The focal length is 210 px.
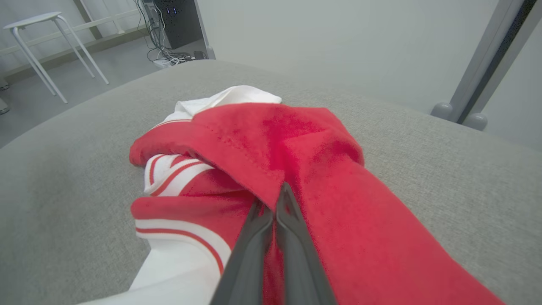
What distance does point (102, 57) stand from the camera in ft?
7.383

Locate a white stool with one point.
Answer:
(37, 20)

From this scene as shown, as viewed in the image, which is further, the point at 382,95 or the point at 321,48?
the point at 321,48

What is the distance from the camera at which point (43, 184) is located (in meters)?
0.222

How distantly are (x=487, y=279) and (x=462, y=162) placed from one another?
110mm

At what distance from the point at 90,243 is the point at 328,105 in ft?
0.940

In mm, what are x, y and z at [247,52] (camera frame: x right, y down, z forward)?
(-91, -481, 846)

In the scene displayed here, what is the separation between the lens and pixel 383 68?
1.751 ft

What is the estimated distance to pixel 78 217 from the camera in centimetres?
18.3

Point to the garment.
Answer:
[304,161]

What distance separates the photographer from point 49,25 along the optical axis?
174.1 centimetres

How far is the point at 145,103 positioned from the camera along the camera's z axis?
324 millimetres

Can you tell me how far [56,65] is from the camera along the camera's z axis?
6.486ft

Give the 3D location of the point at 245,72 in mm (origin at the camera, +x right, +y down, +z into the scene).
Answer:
(-46, -186, 394)

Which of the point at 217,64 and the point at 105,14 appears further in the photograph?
the point at 105,14

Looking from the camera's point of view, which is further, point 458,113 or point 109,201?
point 458,113

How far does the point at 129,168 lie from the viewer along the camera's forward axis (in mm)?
215

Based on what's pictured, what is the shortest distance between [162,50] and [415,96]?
2.049 m

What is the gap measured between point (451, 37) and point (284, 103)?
1.372ft
